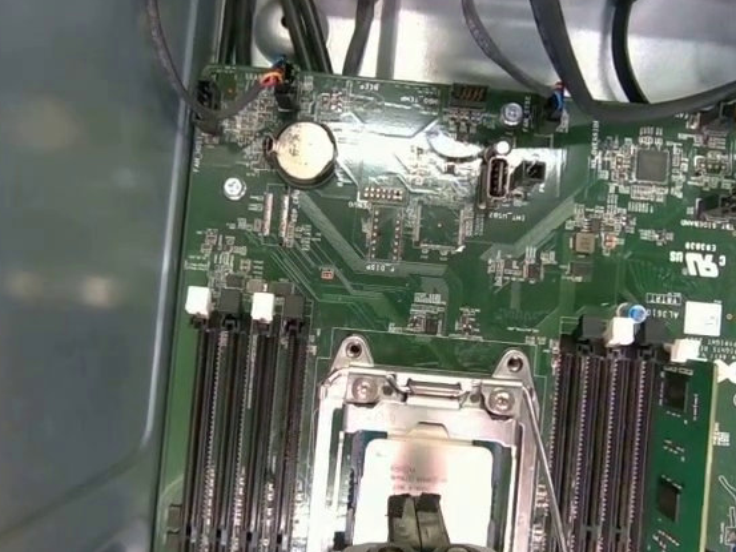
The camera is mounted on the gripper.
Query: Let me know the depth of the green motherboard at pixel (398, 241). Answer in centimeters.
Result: 18.6 centimetres
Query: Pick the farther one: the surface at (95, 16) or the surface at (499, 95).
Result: the surface at (499, 95)
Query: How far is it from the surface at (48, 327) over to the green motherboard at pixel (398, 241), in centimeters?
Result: 10.9 centimetres
